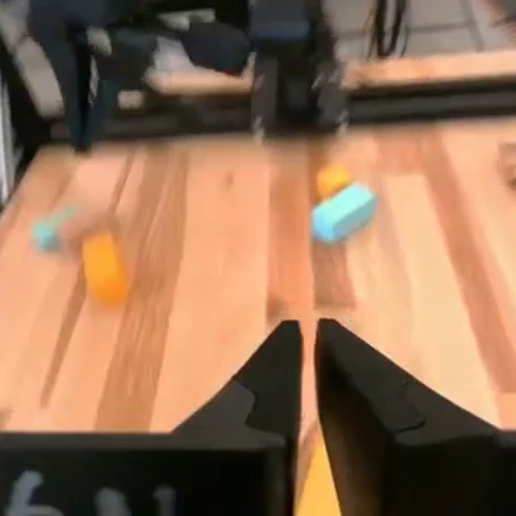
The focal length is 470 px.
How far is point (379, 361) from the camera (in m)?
0.081
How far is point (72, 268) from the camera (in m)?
0.485
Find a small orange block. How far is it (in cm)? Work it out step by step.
Position in the image: (103, 267)
Edges: (95, 236), (112, 304)
Apparent size = √((112 - 95)² + (304 - 236)²) = 70 px
Actual size ≈ 7.0 cm
Distance = focal length × actual size / apparent size = 470 × 7.0 / 70 = 47.0 cm
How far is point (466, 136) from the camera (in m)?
0.576
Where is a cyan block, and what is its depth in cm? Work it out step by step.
Position in the image: (341, 214)
Edges: (313, 233), (373, 194)
Apparent size = √((373 - 313)² + (233 - 194)²) = 72 px
Actual size ≈ 7.3 cm
Distance = focal length × actual size / apparent size = 470 × 7.3 / 72 = 47.7 cm
